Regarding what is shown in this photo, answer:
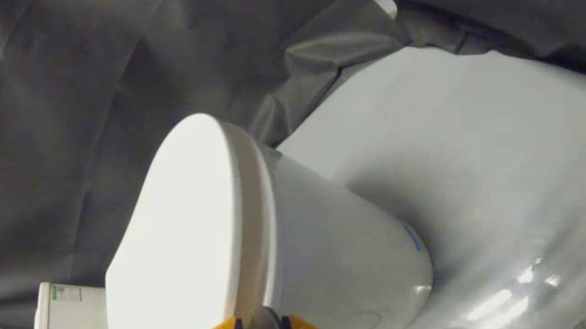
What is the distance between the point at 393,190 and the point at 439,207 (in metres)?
0.115

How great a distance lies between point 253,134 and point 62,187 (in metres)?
0.706

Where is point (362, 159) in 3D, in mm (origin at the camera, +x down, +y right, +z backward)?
(-15, 162, -684)

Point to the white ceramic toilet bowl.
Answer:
(351, 254)

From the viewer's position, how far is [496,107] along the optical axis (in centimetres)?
48.1

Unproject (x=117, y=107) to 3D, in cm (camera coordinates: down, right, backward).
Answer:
(-21.7, -51.6, -77.0)

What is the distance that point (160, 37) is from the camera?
71.7cm

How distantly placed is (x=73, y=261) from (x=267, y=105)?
1.039 metres

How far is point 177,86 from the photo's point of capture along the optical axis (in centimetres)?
84.1

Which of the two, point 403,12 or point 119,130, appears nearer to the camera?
point 403,12

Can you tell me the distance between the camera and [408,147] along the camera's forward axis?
0.605m

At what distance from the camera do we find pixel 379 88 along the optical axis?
749mm

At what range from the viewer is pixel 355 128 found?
2.453 ft

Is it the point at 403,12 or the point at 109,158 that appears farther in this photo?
the point at 109,158

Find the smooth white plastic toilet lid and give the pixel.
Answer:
[180, 235]

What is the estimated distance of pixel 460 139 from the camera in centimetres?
51.9

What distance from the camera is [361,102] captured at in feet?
2.540

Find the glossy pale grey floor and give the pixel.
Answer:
(541, 180)

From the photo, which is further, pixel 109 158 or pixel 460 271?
pixel 109 158

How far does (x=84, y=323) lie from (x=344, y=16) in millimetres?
1089
